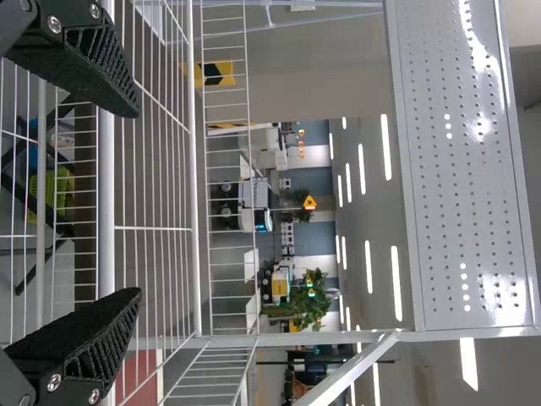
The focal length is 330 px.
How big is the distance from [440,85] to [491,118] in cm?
9.8

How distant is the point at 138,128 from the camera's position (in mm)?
523

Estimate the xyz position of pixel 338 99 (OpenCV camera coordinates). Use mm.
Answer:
(386, -612, 2000)

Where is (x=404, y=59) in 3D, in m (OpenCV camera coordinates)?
(0.218, -0.238, 0.555)

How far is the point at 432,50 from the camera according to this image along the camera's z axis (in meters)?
0.554

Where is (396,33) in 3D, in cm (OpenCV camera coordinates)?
(20.7, -28.4, 55.8)

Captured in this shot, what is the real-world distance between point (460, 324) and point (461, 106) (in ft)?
1.145

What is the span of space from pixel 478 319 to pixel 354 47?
56.07 inches

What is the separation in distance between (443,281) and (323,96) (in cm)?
161.9

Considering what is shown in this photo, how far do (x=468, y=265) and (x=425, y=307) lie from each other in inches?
3.76

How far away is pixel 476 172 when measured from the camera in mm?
532

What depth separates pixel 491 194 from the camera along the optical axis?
1.734 ft

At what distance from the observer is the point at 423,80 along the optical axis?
550mm

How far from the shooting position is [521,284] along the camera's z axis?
1.678 ft

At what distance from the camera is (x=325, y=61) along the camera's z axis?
1602 mm

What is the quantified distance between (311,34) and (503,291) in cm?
147.5

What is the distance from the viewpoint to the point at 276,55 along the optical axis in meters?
1.628

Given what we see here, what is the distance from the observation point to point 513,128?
538 mm
